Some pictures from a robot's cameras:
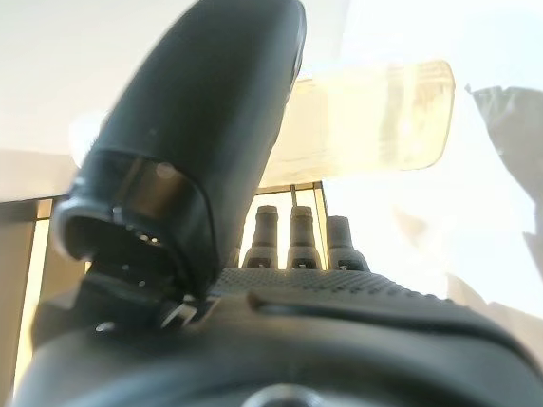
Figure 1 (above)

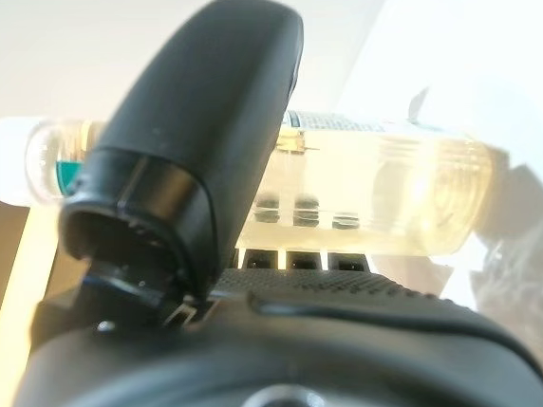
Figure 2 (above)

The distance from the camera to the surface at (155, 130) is 2.0 inches.
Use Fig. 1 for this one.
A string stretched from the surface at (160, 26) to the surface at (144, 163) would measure 11.8 inches.
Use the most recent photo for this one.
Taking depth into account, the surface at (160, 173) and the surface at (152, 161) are 0.1 inches apart.
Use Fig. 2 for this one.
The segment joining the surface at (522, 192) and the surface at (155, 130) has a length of 4.3 inches.
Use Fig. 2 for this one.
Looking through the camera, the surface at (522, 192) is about 3.7 inches away.
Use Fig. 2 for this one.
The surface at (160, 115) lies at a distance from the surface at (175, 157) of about 0.3 inches.
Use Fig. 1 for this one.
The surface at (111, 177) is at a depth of 1.6 inches.
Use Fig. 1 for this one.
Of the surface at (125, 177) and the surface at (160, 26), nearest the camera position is the surface at (125, 177).
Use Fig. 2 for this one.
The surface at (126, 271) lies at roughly 2.2 inches from the camera.
